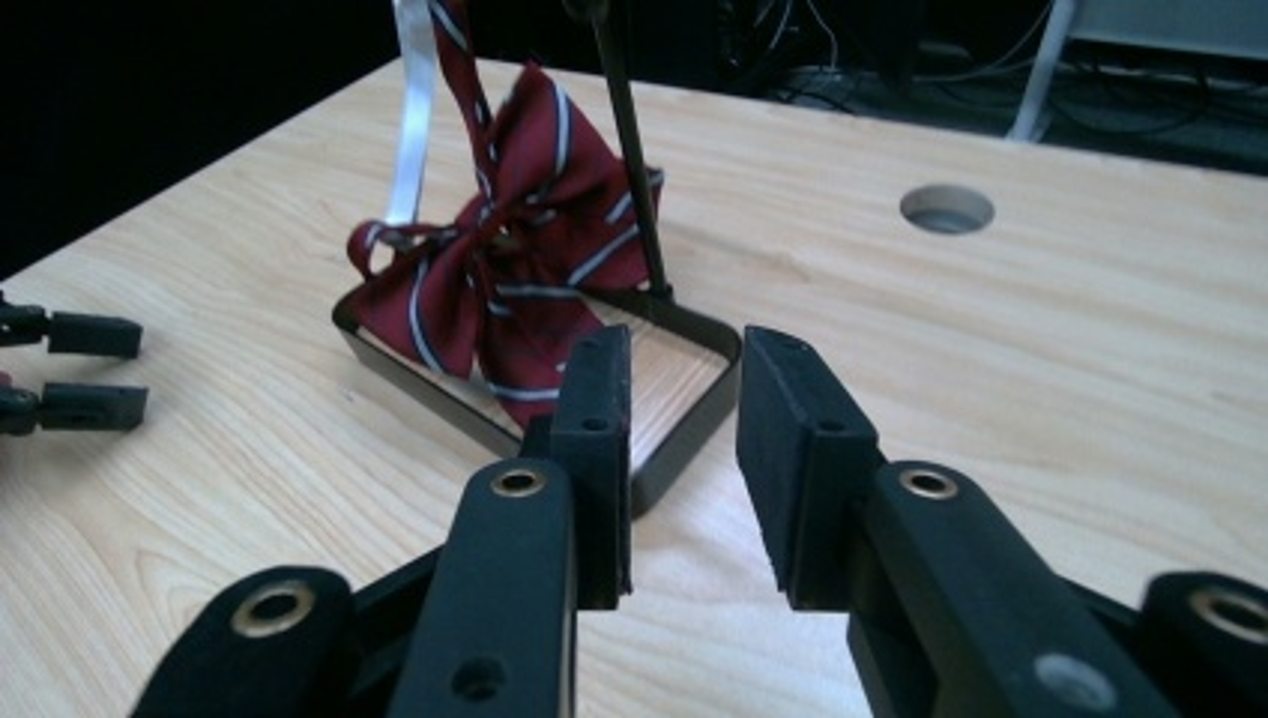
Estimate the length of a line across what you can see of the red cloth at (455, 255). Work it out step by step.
True size ~ 12.4 cm
Edges: (390, 346), (567, 101)
Size in the image = sqrt((567 - 390)**2 + (346 - 101)**2) = 302 px
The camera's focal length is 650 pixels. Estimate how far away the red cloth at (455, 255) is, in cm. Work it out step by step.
Distance from the camera = focal length * true size / size in the image = 650 * 12.4 / 302 = 26.7 cm
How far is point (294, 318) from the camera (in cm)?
38.3
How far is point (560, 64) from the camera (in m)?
1.531
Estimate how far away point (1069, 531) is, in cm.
23.1
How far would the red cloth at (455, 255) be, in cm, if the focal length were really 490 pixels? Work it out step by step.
Distance from the camera = focal length * true size / size in the image = 490 * 12.4 / 302 = 20.1 cm
